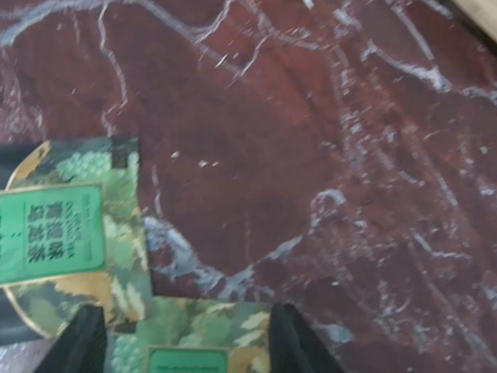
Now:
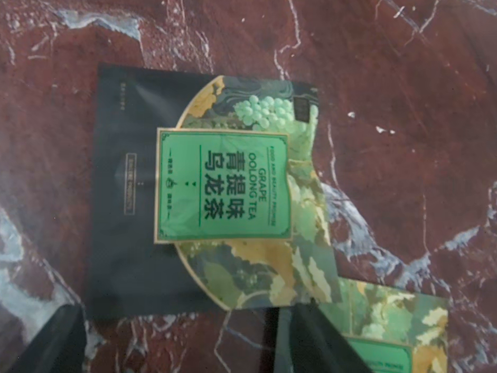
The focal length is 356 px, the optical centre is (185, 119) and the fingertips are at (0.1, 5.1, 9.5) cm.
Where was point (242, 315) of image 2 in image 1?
[68, 341]
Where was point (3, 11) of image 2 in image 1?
out of view
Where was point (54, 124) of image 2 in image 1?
out of view
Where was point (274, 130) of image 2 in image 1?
[91, 179]
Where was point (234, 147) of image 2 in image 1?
[53, 199]
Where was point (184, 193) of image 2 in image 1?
[10, 244]
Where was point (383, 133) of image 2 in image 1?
[205, 166]
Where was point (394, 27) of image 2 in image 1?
[216, 75]
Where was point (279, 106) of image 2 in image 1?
[98, 159]
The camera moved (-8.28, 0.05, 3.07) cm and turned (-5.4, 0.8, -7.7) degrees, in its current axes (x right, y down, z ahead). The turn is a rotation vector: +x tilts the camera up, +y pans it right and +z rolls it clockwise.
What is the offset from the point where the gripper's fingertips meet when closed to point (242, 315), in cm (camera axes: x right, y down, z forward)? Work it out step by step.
In image 1: (68, 341)
Lens distortion: small
With the camera's turn undone = (68, 341) rotated by (5.4, -0.8, 7.7) degrees = (43, 281)
Parallax in x = 43 − 242 = -199 px
Pixels from centre = 43 − 185 = -142 px
Depth = (focal length × move right − pixels from centre × move ahead) / parallax = (356 × (-8.28) − (-142) × 3.07) / (-199) = (-2947.68 − (-435.94)) / (-199) = -2511.74 / (-199) = 12.6 cm
Right of the camera ≈ 2.0 cm
Down from the camera ≈ 6.5 cm
From the fingertips = (right, down, depth) − fingertips = (2.0, 6.5, 12.6) − (0.1, 5.1, 9.5) = (1.9, 1.4, 3.1) cm
If I closed now, would that point be between the fingertips? no
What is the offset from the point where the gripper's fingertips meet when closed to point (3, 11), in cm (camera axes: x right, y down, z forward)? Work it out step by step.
In image 1: out of view, so can't triangulate
Estimated depth ≈ 12.7 cm
Right of the camera ≈ -6.5 cm
Down from the camera ≈ -3.6 cm
From the fingertips = (right, down, depth) − fingertips = (-6.5, -3.6, 12.7) − (0.1, 5.1, 9.5) = (-6.6, -8.7, 3.2) cm
If I closed now, would that point be between the fingertips? no
